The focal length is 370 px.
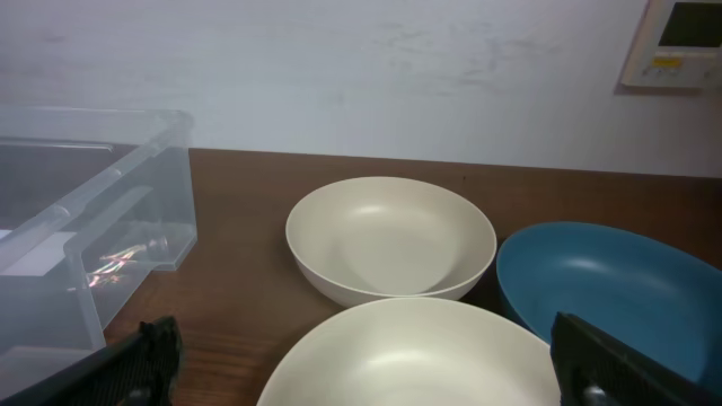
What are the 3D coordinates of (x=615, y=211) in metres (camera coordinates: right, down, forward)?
(0.347, 0.013, 0.489)

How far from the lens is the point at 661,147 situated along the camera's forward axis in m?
0.575

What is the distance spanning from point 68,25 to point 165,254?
46.0 cm

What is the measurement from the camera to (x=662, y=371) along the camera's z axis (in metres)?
0.065

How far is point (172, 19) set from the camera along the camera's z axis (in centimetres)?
54.5

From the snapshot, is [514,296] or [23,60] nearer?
[514,296]

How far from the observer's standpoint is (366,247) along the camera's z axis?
1.320 feet

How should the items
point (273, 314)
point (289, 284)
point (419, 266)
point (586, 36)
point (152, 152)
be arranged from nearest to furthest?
point (152, 152) < point (273, 314) < point (289, 284) < point (419, 266) < point (586, 36)

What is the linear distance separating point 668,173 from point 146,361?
763 millimetres

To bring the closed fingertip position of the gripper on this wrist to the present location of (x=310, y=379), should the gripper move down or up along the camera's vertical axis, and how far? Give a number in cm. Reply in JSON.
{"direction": "down", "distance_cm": 7.8}

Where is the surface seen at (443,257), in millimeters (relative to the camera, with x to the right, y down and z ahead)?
(92, 60, 393)

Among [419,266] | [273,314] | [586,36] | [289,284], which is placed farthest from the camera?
[586,36]

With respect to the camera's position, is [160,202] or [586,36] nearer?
[160,202]

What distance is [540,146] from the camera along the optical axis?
0.590 m

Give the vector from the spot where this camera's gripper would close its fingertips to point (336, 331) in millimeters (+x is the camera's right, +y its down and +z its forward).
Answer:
(-14, 52, 150)

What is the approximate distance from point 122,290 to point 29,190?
0.212m

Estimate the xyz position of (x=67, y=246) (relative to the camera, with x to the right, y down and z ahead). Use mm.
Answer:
(-182, 28, 227)

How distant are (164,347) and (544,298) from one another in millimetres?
342

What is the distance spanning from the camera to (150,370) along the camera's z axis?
0.082 metres

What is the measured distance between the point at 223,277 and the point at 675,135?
2.237 ft

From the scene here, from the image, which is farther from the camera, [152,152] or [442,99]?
[442,99]

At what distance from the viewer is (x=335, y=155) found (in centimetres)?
62.6

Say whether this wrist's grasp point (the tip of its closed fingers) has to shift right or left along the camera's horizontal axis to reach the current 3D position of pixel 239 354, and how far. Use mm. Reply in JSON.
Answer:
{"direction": "left", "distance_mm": 91}

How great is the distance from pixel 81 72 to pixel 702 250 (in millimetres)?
906

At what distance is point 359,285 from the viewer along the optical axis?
1.150ft

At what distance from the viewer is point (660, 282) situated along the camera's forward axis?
1.121 ft

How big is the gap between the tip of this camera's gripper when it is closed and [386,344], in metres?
0.183
